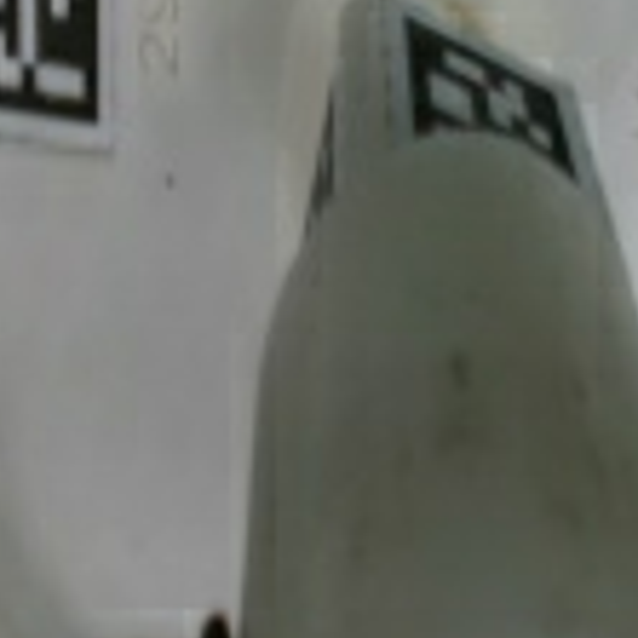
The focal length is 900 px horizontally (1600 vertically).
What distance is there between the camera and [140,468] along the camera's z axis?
17.1 centimetres

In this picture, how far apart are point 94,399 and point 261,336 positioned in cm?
3.0

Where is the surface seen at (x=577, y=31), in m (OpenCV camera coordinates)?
(0.045, -0.028, 0.152)

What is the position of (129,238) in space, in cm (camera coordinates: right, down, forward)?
(-3.3, -0.8, 16.2)

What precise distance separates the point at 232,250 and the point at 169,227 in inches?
0.43

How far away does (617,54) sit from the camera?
15.3 centimetres

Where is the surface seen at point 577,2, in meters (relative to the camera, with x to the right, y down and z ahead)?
(0.044, -0.031, 0.151)

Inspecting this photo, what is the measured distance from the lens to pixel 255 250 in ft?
0.53

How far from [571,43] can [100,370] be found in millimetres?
89

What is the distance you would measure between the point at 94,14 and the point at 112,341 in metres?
0.03

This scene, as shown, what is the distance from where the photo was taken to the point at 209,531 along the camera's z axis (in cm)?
17.4

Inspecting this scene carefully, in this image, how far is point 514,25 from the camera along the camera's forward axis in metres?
0.15

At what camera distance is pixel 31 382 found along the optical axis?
0.17 meters

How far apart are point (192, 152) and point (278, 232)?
1.7 cm

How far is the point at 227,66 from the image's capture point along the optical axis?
15.5cm

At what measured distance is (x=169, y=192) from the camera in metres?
0.16

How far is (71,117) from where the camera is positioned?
6.19 inches
